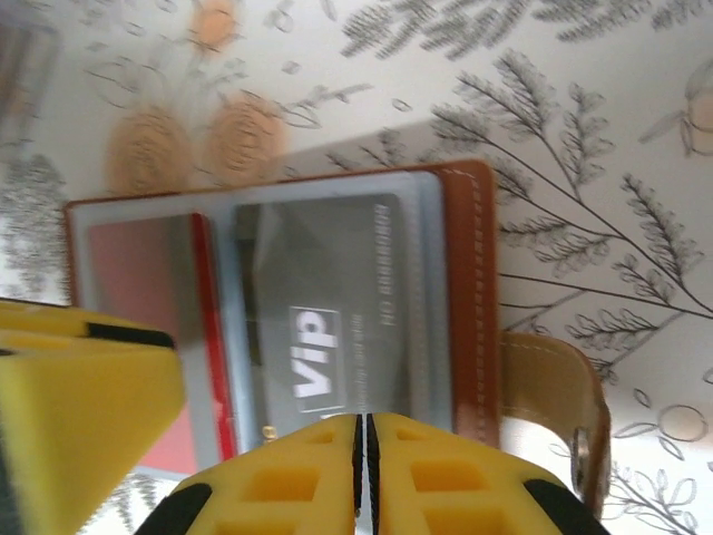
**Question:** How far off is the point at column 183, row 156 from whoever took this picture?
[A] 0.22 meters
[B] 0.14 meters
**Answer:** B

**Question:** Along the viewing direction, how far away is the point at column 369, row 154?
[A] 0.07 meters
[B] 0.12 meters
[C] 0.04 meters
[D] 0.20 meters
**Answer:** B

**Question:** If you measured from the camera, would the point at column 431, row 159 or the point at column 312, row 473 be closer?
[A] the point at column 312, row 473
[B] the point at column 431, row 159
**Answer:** A

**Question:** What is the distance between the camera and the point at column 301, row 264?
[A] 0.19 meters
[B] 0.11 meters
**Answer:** B

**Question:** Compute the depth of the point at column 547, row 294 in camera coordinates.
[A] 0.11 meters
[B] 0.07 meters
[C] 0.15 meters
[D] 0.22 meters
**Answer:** A

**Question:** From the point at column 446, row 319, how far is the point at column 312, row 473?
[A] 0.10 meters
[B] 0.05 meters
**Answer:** B

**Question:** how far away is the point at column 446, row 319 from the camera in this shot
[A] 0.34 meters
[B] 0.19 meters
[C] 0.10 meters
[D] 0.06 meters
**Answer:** C

